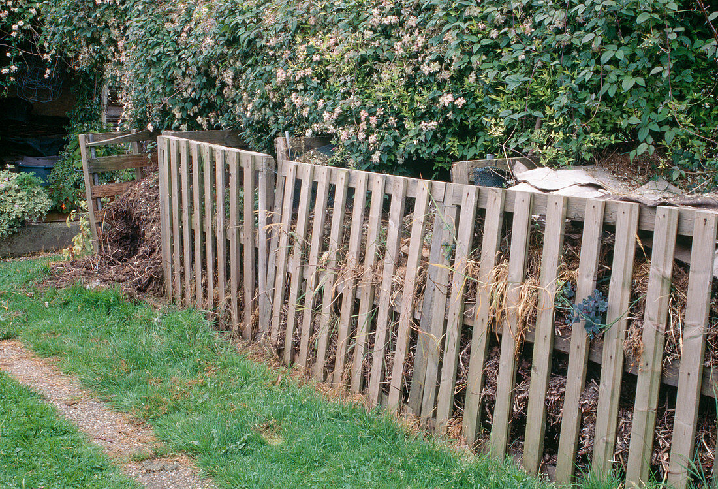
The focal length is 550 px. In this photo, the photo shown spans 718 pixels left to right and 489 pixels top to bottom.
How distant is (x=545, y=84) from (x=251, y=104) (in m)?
2.97

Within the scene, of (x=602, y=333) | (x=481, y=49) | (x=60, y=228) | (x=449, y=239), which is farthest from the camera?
(x=60, y=228)

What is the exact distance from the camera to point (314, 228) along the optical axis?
12.5 feet

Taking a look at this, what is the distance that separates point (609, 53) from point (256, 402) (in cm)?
296

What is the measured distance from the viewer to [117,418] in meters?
3.50

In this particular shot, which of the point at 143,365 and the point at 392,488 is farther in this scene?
the point at 143,365

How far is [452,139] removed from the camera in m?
4.16

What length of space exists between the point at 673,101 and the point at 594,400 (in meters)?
1.83

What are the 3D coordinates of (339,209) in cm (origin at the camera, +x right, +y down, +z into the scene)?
(-13, -23, 364)

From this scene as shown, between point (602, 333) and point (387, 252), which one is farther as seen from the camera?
point (387, 252)

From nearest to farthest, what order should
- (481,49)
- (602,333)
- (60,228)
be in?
(602,333), (481,49), (60,228)

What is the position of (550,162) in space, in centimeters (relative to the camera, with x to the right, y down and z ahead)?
(129, -55, 371)

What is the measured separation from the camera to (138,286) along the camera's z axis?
5355 millimetres

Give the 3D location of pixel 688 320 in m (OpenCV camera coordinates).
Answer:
(1.36, 0.31, 2.29)

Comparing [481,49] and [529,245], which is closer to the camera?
[529,245]

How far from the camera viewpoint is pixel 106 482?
2799 mm

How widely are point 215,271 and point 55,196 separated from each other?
6.06m

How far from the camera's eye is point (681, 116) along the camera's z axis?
3.21m

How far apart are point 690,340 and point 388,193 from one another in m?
1.79

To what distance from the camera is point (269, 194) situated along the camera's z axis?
13.7ft

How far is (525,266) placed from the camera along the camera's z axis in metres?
2.77

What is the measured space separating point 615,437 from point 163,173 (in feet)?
14.4

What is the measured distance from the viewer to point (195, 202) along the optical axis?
4914 mm
